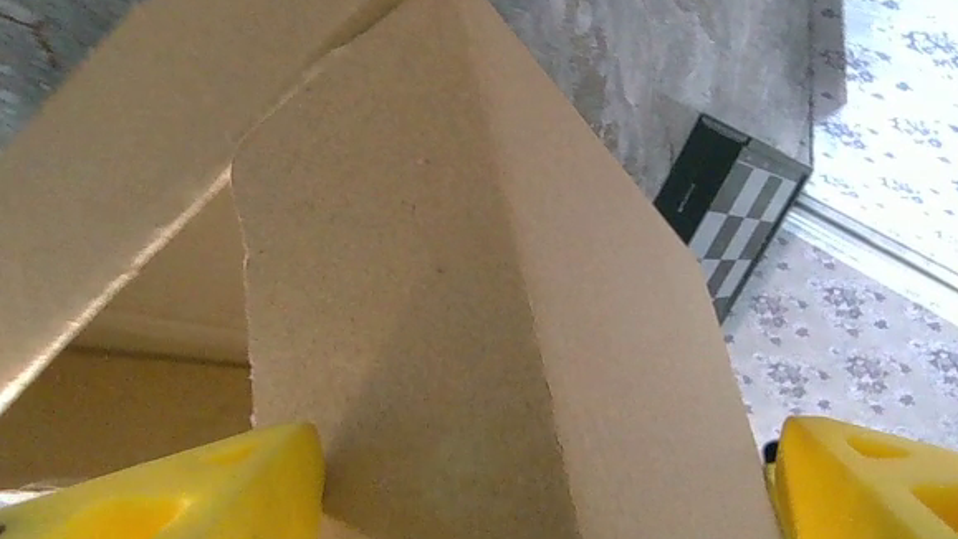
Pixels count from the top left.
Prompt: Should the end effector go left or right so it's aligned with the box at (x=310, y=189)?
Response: Confirmed: left.

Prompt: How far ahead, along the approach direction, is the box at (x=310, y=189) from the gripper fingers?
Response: The box at (x=310, y=189) is 28 mm ahead.

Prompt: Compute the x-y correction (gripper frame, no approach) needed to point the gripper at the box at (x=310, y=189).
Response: Shift 39 mm left and 29 mm up.

